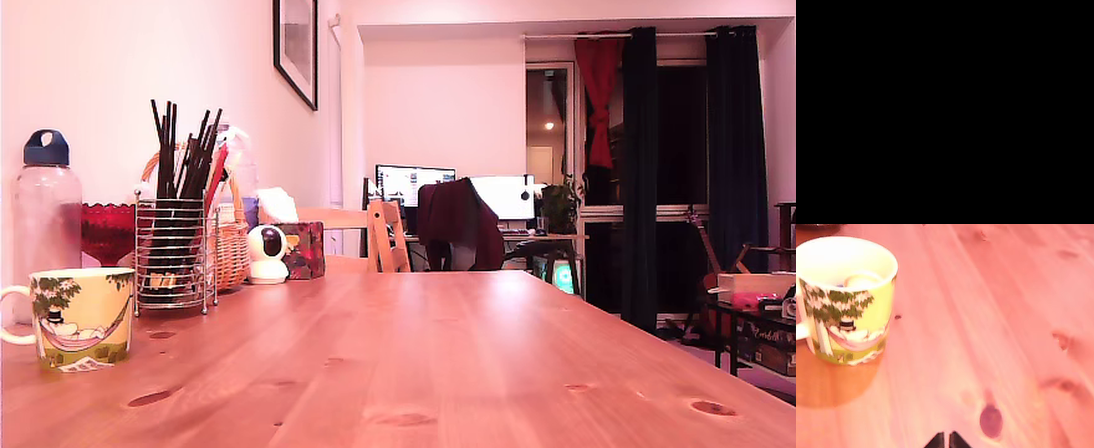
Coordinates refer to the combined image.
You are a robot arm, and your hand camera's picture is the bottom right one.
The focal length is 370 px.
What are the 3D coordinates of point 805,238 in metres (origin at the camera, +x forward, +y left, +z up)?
(0.480, 0.180, 0.126)

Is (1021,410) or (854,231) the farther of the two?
(854,231)

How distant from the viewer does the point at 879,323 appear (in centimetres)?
29.9

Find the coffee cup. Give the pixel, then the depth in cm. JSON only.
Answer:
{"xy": [843, 298], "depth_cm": 26.5}

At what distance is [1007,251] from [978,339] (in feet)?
0.72

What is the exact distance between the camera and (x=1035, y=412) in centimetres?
30.7

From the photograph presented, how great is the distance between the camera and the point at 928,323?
1.251 feet

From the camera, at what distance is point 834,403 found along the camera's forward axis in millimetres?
279

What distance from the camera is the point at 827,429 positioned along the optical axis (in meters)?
0.26

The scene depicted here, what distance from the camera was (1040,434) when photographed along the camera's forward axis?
0.948 ft

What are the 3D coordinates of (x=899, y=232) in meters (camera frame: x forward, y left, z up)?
(0.539, 0.066, 0.148)

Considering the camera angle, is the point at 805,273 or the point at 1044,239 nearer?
the point at 805,273

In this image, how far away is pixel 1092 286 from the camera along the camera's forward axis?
0.50 m

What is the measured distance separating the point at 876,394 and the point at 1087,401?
0.607ft

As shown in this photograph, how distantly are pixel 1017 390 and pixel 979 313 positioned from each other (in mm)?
114

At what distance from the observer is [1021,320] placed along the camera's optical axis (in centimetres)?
41.2

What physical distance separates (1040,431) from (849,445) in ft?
0.48

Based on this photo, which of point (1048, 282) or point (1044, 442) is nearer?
point (1044, 442)
